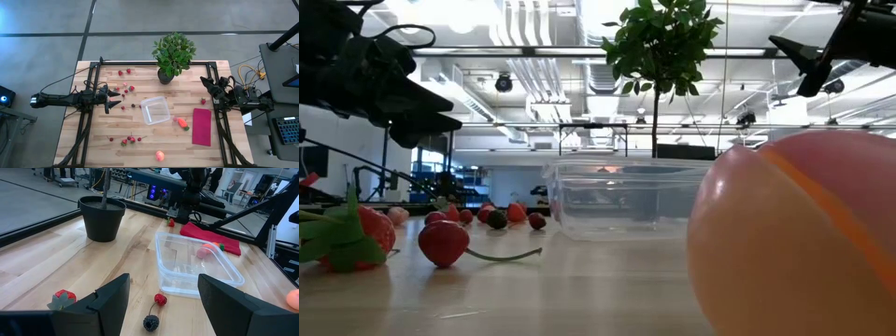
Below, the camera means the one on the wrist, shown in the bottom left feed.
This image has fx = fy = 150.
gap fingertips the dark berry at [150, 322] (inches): 5.8
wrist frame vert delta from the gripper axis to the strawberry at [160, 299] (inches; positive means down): 4.6
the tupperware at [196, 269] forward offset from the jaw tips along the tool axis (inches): 10.5
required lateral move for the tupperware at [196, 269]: right
